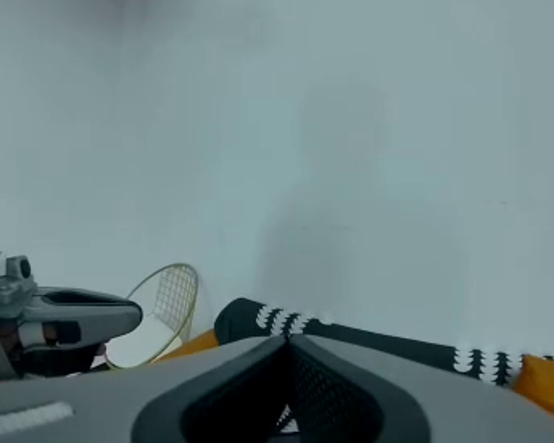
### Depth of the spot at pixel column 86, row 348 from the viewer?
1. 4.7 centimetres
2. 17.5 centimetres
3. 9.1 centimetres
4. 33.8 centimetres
2

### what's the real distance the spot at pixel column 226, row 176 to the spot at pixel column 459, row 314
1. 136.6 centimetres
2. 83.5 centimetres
2

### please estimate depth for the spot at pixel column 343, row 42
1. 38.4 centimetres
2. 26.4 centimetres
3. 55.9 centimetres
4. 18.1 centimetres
3

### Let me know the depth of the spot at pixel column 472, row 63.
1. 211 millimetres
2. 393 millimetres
2

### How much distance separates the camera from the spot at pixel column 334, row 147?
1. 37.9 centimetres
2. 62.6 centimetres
2

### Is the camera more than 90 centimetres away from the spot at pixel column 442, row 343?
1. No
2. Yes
1

